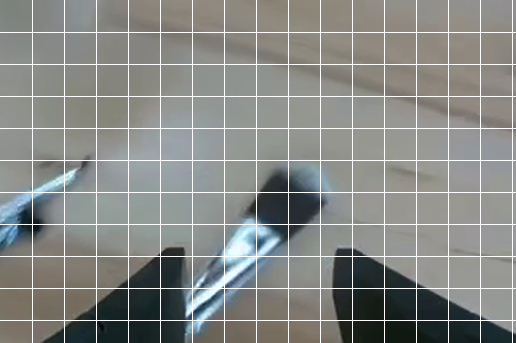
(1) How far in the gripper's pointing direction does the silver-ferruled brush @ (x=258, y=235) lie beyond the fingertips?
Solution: ~58 millimetres.
